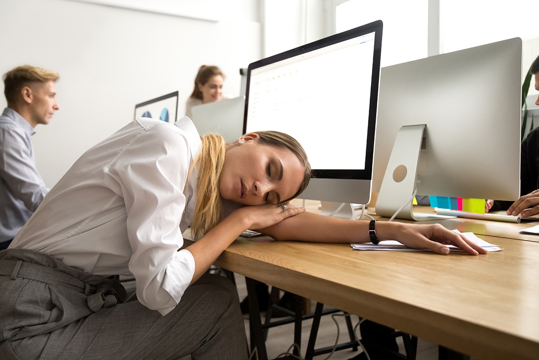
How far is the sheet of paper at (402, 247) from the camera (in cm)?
88.5
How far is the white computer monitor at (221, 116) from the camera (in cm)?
196.6
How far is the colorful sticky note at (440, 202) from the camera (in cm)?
153.0
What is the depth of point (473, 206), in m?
1.50
